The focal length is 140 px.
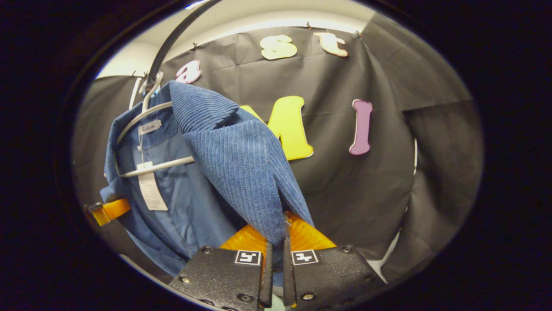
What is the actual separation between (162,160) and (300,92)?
582 mm

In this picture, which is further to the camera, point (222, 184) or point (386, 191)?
point (386, 191)

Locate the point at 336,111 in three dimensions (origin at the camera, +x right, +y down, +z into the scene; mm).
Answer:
(268, -242, 556)

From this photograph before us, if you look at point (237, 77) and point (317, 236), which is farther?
point (237, 77)

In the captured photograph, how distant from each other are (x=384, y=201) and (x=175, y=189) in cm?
93.4

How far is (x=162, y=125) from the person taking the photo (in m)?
0.150

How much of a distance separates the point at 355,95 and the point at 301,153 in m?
0.442

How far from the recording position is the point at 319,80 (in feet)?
1.750

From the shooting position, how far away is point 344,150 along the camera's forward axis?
0.585 metres

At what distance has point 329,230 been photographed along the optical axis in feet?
2.220

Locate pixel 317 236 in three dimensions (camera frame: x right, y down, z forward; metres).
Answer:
(0.032, 0.069, 0.090)

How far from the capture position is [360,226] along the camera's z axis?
0.644 meters

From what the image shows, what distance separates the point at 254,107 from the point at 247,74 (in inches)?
8.20

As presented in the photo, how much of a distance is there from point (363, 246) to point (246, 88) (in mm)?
1312

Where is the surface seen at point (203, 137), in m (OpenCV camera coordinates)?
(-0.060, -0.020, 0.102)

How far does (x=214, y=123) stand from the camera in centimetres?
10.9

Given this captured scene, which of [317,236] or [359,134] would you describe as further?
[359,134]

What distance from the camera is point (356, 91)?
21.11 inches

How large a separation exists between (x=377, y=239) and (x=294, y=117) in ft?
3.461

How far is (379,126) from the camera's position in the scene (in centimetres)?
55.7

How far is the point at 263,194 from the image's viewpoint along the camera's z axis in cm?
10.1
